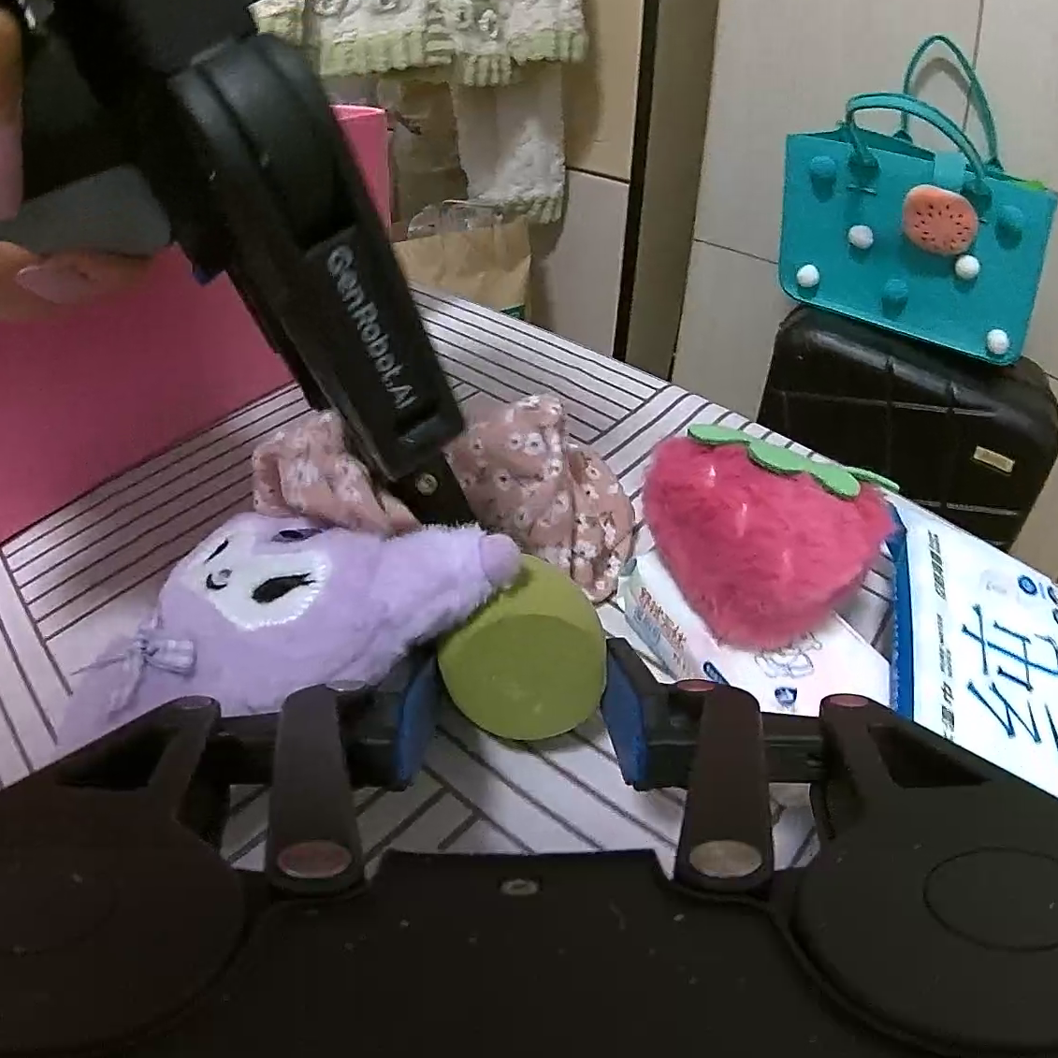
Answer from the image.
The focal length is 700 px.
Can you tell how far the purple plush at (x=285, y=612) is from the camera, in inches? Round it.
About 5 inches
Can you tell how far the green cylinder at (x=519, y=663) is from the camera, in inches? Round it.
About 6 inches
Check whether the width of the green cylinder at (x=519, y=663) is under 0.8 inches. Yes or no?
No
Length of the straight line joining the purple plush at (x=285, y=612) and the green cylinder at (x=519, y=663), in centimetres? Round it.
About 5 centimetres
